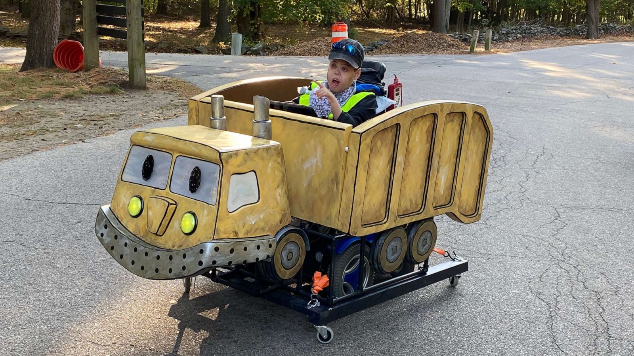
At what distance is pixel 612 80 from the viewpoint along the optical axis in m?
15.0

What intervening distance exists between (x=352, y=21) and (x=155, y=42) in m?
20.0

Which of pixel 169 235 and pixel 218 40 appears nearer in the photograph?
pixel 169 235

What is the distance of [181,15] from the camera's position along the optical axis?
41500 millimetres

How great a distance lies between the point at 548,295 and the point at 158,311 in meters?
2.40

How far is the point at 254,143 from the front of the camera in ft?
9.73

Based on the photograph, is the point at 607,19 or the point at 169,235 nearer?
the point at 169,235

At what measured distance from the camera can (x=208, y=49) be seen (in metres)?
24.2

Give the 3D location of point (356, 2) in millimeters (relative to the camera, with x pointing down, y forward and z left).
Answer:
(-10276, 37250, -2311)

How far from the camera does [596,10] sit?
32.7 meters

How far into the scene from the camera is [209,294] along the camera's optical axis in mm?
3824

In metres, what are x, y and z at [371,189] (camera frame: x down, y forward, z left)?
(0.06, 3.17, -0.27)

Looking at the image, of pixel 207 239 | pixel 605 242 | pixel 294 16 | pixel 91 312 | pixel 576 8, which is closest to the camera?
pixel 207 239

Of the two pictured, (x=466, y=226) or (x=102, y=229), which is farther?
(x=466, y=226)

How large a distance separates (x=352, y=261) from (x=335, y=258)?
0.18 metres

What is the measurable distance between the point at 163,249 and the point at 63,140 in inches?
211

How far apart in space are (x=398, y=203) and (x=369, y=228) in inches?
10.2

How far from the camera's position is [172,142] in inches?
116

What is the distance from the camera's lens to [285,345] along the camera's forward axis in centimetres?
325

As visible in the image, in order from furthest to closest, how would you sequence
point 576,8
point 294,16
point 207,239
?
point 576,8 > point 294,16 > point 207,239

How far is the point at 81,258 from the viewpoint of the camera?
4289 mm

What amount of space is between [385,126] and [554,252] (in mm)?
2296

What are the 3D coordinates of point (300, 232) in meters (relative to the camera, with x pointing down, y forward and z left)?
(0.27, 3.16, 0.08)
